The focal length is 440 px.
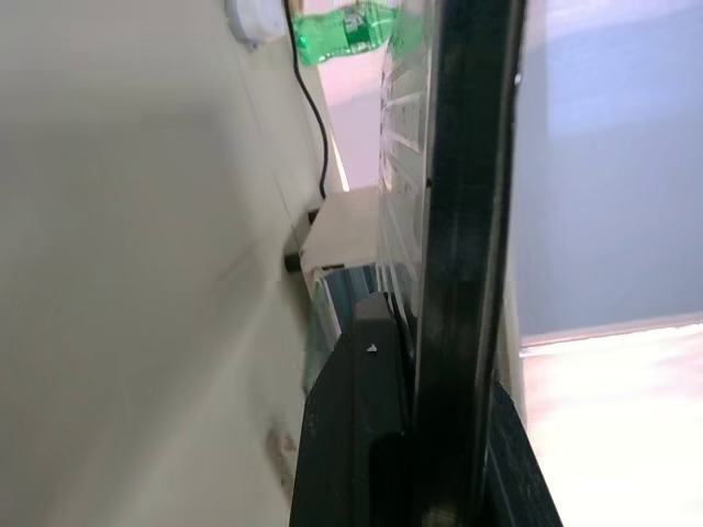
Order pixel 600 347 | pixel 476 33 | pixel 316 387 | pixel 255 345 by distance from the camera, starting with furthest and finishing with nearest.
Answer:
pixel 600 347
pixel 255 345
pixel 316 387
pixel 476 33

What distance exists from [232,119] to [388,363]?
0.290 m

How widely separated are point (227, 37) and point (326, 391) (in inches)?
13.44

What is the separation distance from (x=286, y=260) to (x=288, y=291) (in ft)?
0.089

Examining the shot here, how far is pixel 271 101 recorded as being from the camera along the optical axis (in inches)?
16.52

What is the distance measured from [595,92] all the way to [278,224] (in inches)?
29.24

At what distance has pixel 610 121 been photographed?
82.9cm

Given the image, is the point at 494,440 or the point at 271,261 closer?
the point at 494,440

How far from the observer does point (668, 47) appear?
0.783 meters

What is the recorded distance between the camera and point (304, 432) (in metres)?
0.065

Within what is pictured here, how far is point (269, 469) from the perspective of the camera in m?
0.279

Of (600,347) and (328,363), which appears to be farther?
(600,347)

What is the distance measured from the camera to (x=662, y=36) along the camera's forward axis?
77.8cm

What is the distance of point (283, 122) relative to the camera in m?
0.450

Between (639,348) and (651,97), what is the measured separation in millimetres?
530

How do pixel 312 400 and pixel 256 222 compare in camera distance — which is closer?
pixel 312 400

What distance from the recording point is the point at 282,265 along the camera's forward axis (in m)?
0.382

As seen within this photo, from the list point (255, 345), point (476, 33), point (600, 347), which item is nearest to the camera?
point (476, 33)

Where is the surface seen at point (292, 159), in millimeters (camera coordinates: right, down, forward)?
(-63, -113, 464)

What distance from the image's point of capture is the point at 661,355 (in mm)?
954

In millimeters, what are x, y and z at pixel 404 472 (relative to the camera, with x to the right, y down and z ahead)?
(8, 30, 63)

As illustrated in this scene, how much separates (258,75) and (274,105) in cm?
3.7

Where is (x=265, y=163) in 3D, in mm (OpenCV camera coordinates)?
(-75, -89, 375)
